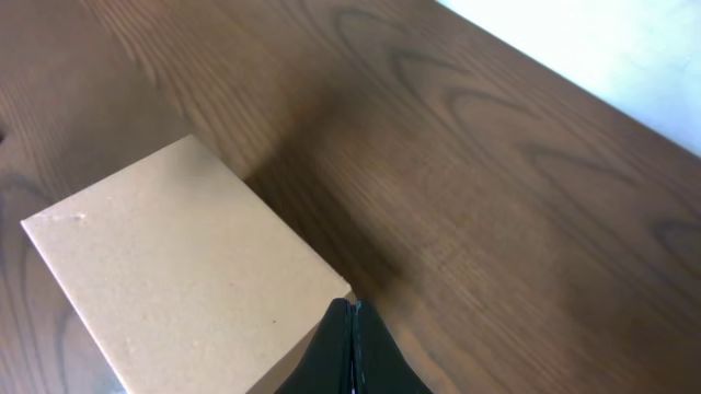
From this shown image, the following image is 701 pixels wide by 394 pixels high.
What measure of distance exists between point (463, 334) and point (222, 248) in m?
0.219

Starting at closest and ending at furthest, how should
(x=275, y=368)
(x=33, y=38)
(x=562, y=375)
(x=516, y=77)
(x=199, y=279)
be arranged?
1. (x=275, y=368)
2. (x=199, y=279)
3. (x=562, y=375)
4. (x=516, y=77)
5. (x=33, y=38)

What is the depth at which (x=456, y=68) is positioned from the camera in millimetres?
426

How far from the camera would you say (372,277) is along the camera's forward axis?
13.47 inches

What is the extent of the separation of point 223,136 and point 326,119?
12.6 centimetres

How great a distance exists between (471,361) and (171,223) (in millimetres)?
274

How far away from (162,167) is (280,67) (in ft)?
0.745

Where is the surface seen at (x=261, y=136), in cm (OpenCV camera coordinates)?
(-10.1, -7.0, 42.0)

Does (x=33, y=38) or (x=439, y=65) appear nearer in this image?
(x=439, y=65)

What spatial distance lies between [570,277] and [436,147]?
17.9cm

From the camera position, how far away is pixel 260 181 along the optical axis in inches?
15.63

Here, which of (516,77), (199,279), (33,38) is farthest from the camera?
(33,38)

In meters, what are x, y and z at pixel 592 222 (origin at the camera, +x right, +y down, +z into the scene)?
(0.235, 0.026, 0.338)

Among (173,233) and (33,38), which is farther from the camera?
(33,38)

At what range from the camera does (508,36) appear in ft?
1.399

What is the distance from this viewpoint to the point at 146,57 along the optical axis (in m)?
0.495

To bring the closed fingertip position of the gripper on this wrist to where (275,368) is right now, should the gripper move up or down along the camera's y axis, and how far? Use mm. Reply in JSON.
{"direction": "down", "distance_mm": 77}

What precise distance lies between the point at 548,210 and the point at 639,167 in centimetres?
10.5

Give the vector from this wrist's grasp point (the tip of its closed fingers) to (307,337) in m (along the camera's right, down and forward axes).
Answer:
(-0.026, 0.059, 0.140)

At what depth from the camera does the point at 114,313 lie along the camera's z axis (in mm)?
249

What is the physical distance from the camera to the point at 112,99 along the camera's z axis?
47.2 cm

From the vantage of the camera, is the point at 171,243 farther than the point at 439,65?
No

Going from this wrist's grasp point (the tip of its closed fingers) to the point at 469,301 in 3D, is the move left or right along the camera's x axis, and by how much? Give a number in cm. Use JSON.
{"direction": "right", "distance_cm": 11.2}

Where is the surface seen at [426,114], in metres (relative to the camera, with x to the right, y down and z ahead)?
(0.091, -0.092, 0.406)

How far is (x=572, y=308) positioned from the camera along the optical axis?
1.024 feet

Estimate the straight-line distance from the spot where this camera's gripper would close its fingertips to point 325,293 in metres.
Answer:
0.152

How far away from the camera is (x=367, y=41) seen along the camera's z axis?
458mm
